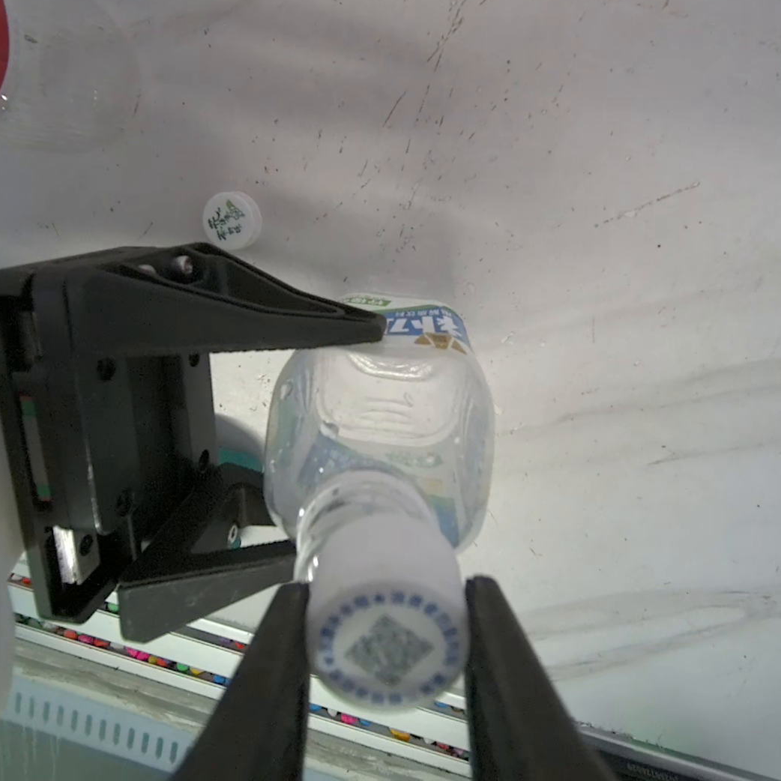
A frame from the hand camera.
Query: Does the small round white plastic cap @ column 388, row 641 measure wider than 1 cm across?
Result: Yes.
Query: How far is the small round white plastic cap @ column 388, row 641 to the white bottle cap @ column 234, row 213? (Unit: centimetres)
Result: ~23.4 cm.
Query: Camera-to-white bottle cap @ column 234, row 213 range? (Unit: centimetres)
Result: ~27.5 cm.
